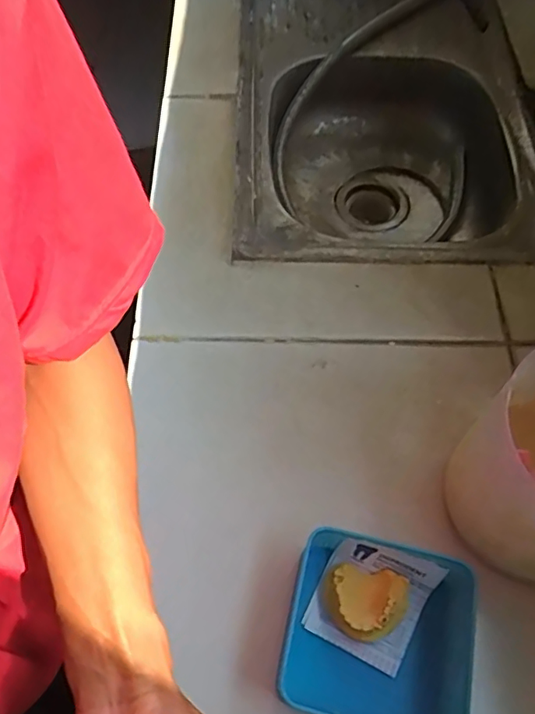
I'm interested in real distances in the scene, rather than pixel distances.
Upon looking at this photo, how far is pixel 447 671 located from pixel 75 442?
1.038 feet

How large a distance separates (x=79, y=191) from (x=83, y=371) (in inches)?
4.71

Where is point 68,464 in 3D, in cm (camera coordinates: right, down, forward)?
(-12.3, 6.7, 33.1)

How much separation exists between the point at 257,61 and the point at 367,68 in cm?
16.0

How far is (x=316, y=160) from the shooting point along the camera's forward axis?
0.928m

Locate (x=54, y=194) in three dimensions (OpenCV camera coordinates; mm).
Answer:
(-102, -77, 269)

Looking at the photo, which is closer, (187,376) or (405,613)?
(405,613)

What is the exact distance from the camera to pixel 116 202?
12.38 inches

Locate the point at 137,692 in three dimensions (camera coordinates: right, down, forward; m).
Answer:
(-0.071, 0.183, 0.285)

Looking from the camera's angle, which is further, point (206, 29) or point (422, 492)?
point (206, 29)

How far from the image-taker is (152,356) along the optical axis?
0.577m

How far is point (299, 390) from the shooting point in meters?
0.570

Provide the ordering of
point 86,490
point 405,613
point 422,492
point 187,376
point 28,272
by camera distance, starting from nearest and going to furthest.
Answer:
point 28,272 < point 86,490 < point 405,613 < point 422,492 < point 187,376

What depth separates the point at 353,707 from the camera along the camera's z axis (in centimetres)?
40.8

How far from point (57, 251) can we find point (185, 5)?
784mm

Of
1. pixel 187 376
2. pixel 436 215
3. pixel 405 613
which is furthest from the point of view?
pixel 436 215

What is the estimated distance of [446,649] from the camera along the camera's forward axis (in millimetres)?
412

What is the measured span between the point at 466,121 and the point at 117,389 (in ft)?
2.207

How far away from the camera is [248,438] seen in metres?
0.550

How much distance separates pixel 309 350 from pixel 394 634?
28.3 centimetres

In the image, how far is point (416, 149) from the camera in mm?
918

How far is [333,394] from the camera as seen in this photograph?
0.564 meters
